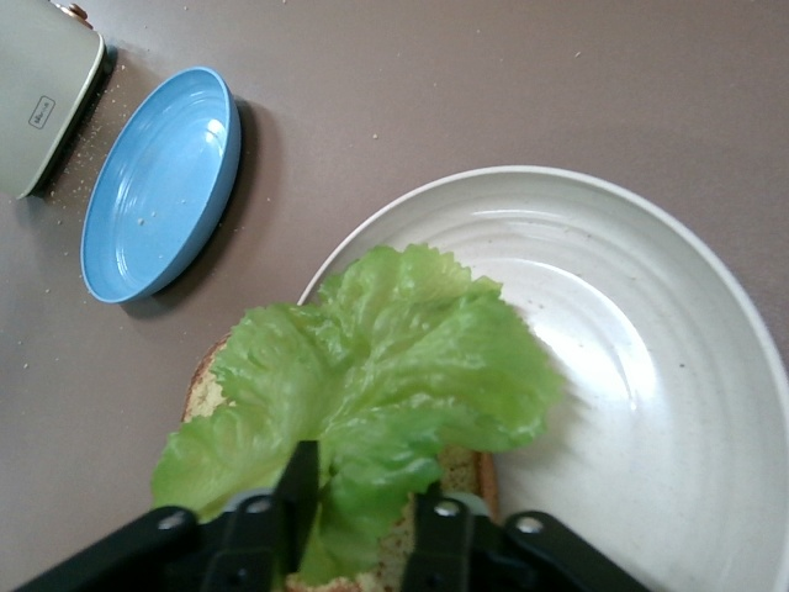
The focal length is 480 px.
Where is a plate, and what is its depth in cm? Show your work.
Position in the image: (690, 369)
Edges: (499, 478), (722, 264)
Size in the image = sqrt((722 - 499)^2 + (478 - 264)^2) = 309 px
Actual size ≈ 10.5 cm
Depth = focal length * actual size / size in the image = 480 * 10.5 / 309 = 16.3 cm
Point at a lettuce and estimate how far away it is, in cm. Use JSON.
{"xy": [396, 359], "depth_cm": 14.4}
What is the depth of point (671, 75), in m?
0.190
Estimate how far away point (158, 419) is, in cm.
32.4
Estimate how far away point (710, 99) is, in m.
0.180
